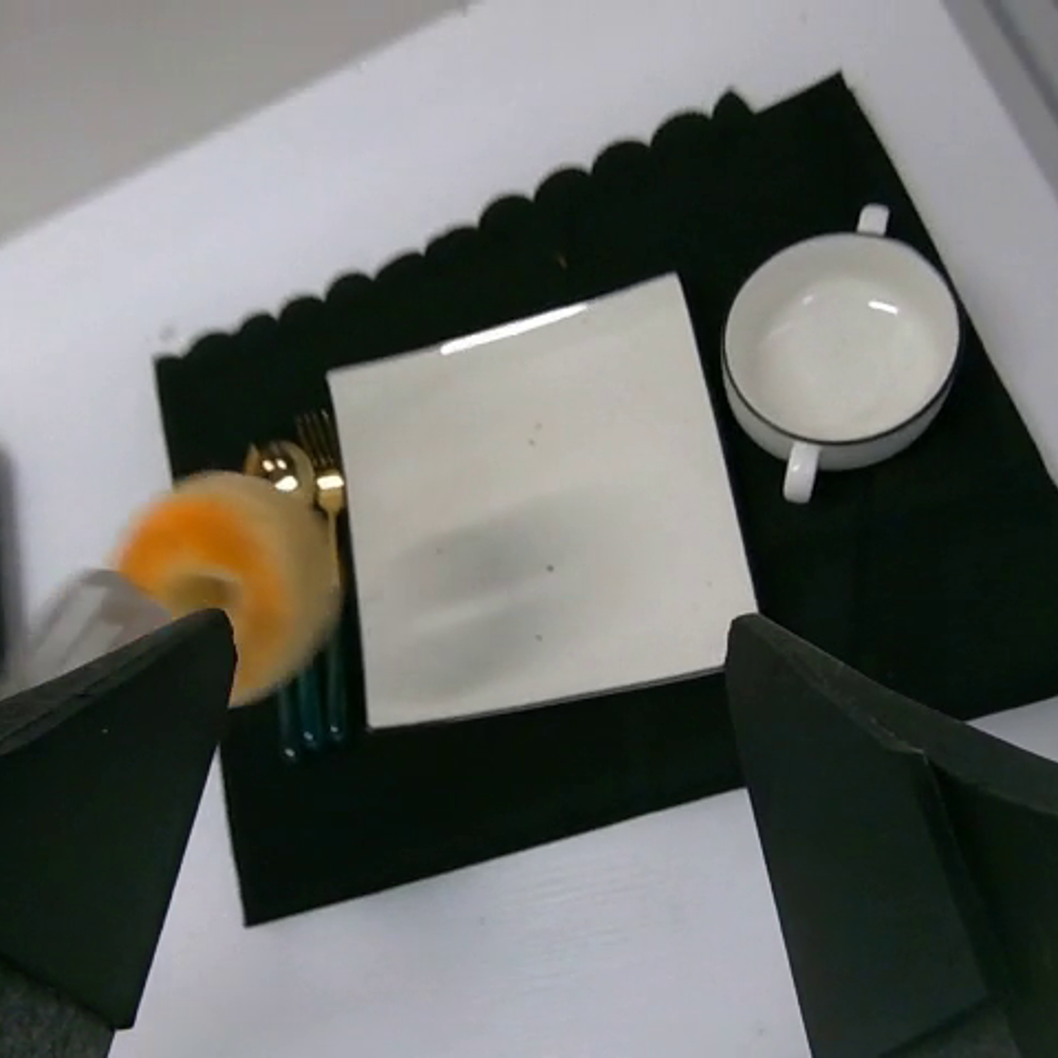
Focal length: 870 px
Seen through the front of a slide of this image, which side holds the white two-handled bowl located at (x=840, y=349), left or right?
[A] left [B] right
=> [B]
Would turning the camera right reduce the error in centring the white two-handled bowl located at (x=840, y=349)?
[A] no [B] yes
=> [B]
